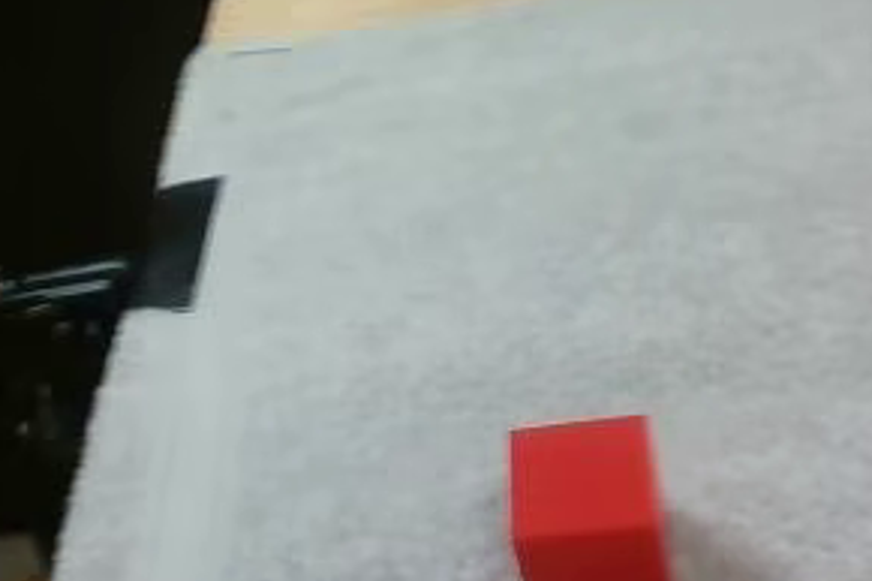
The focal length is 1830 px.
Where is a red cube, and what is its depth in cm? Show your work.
Position in the image: (590, 528)
Endpoints: (511, 531), (663, 514)
Span in pixels = √((663 − 511)² + (531 − 514)²) = 153 px
Actual span ≈ 3.9 cm
Distance from the camera = focal length × actual span / span in pixels = 1830 × 3.9 / 153 = 46.6 cm
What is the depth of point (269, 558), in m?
0.541
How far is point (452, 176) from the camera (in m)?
0.657
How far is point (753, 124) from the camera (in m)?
0.638
